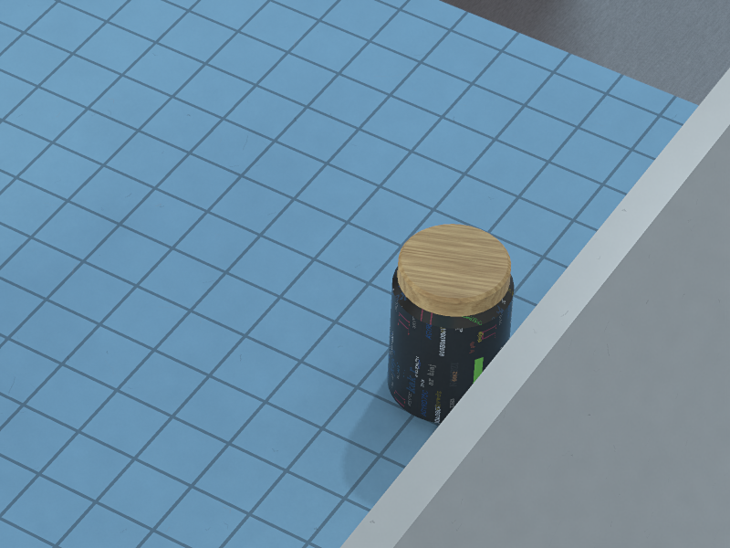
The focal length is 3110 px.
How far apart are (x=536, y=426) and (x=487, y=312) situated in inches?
11.85

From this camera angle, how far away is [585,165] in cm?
203.3

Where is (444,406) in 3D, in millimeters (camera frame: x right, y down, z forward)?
(47, 79, 1847)

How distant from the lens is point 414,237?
5.985ft

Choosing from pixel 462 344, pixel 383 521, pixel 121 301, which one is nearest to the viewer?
pixel 383 521

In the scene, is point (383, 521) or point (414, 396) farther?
point (414, 396)

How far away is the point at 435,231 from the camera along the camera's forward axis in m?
1.829

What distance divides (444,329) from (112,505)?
21.9cm

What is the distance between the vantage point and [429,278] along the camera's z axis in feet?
5.908

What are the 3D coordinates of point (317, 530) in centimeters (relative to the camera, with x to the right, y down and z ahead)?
(-2.8, 14.8, 180.2)

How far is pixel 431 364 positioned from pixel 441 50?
35.3cm

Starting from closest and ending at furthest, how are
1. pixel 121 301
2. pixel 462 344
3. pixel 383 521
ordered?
pixel 383 521
pixel 462 344
pixel 121 301

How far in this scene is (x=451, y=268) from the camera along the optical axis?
1807 mm

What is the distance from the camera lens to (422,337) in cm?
181.2

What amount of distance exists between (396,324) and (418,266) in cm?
4.2

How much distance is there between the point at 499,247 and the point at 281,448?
177mm

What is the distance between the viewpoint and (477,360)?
5.983 ft

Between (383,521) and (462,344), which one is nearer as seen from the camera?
(383,521)

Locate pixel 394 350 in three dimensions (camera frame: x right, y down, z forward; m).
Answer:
(0.018, 0.045, 1.844)

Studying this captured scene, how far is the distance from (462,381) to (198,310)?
19.1 cm

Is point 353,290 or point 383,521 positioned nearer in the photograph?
point 383,521

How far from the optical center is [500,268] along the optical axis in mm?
1808

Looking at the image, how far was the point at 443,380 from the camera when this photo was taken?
183.1 cm
